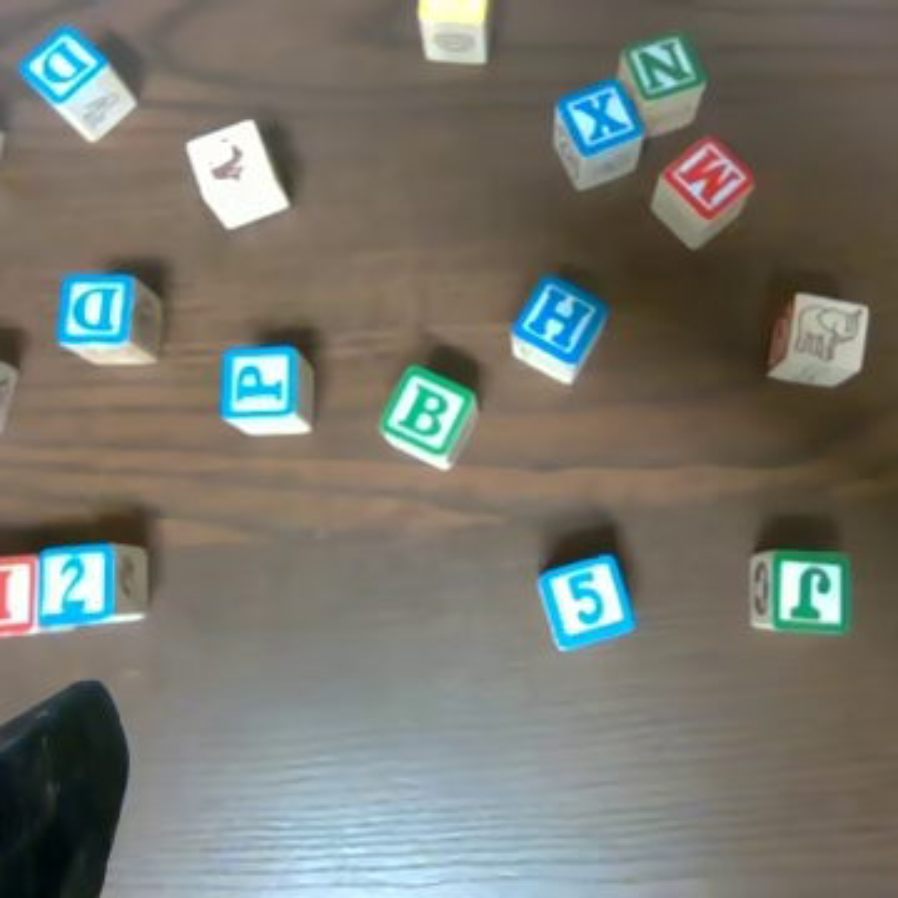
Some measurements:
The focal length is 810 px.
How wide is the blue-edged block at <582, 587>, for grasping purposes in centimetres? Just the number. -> 3.2
